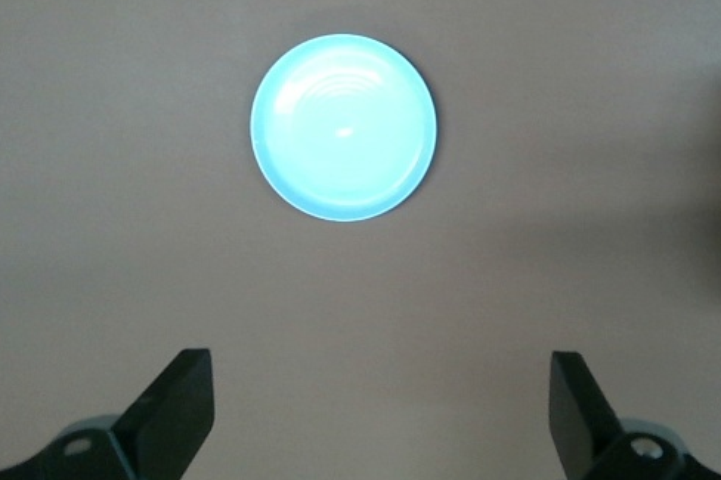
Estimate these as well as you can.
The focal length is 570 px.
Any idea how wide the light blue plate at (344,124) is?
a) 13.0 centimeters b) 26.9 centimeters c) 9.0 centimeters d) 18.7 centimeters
d
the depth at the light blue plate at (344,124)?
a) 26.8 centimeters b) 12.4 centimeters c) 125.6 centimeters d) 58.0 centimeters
d
